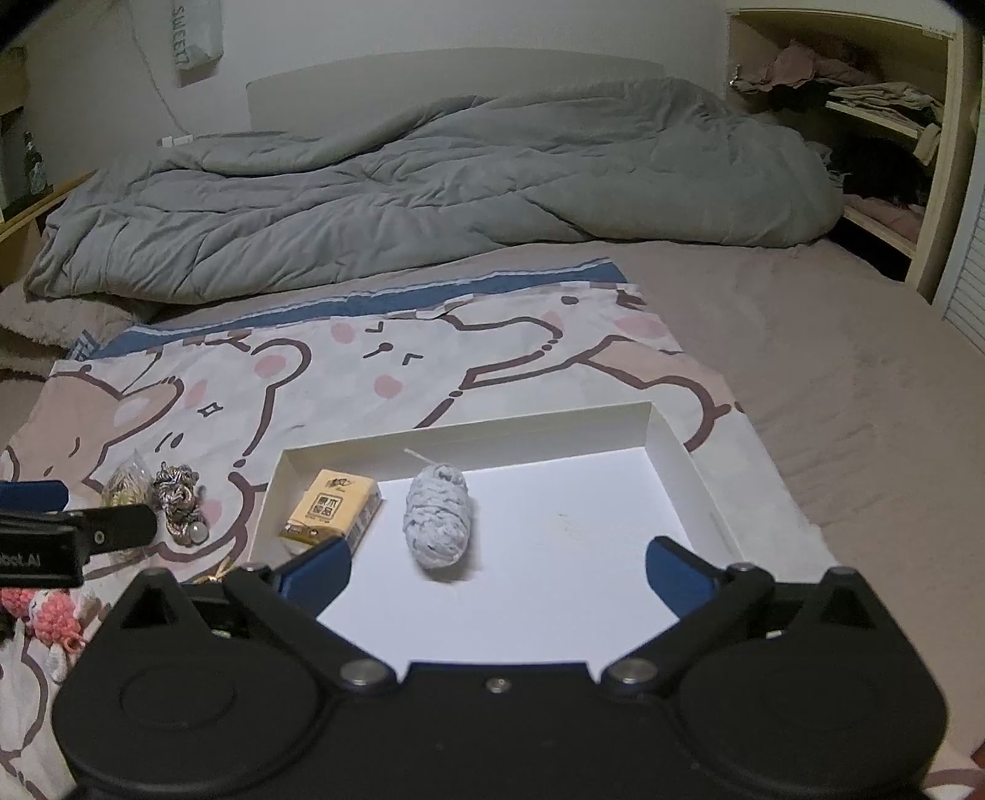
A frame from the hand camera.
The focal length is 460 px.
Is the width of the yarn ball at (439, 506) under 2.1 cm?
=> No
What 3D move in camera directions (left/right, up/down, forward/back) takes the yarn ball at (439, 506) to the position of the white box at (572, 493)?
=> Right: 10.0 cm, then up: 0.1 cm, then forward: 5.6 cm
